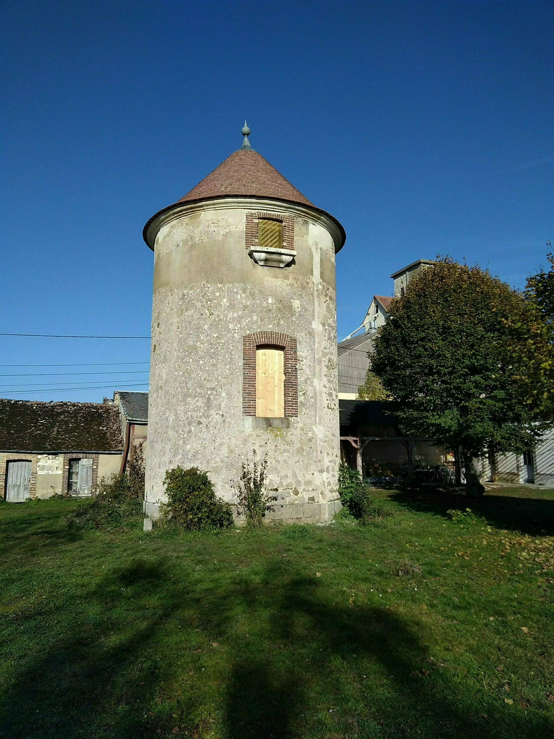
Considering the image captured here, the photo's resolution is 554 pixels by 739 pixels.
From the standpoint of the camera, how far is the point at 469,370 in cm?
1727

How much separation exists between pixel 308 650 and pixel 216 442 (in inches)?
258

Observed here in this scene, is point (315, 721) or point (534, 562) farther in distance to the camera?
point (534, 562)

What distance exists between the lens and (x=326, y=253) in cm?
1360

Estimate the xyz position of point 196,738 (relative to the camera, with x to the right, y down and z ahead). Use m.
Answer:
(-0.67, 3.03, 3.87)

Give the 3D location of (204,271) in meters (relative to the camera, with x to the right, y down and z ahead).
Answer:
(-1.88, -2.56, 12.23)

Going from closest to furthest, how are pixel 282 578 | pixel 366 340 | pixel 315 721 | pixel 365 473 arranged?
pixel 315 721
pixel 282 578
pixel 365 473
pixel 366 340

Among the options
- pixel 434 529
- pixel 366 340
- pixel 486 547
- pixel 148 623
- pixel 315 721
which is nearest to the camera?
pixel 315 721

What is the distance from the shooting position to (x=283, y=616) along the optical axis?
6.23 meters

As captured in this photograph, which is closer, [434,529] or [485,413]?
[434,529]

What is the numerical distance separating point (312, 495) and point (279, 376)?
3.15m

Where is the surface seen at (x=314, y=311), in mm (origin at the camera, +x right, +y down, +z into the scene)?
(1029, -1585, 12836)

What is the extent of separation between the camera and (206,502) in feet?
36.0

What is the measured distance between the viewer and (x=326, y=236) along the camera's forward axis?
13.7m

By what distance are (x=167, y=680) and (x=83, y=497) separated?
2133cm

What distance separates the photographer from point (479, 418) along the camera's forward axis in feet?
52.4

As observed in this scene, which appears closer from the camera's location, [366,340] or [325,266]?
[325,266]

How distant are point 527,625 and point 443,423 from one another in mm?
10713

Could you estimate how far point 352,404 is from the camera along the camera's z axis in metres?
27.8

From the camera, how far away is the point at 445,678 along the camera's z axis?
15.7 feet

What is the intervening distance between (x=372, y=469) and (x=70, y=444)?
17.1m

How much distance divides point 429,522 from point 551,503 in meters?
7.94

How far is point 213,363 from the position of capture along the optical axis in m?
11.8
